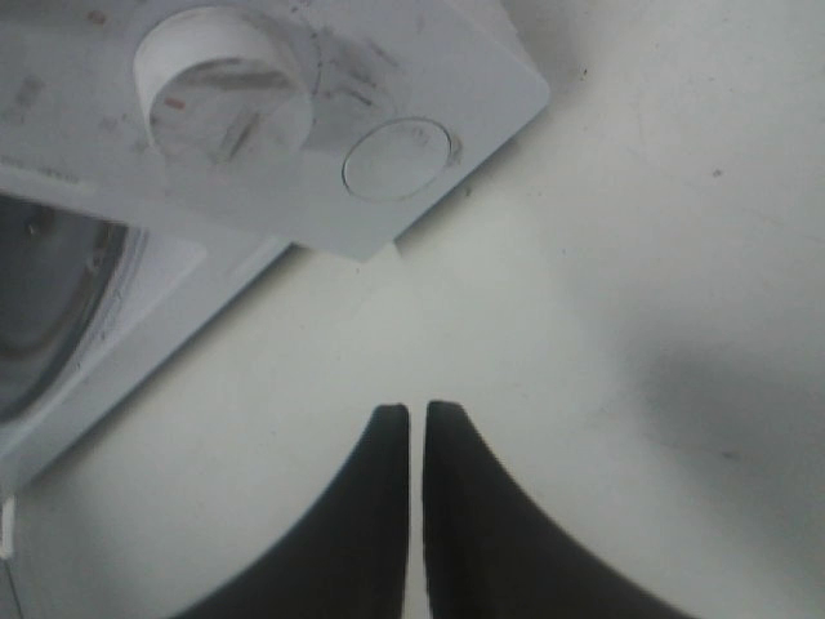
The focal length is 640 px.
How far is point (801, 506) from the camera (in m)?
0.155
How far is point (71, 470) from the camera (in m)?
0.395
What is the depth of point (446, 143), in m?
0.200
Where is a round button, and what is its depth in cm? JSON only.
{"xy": [400, 157], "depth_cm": 19.7}
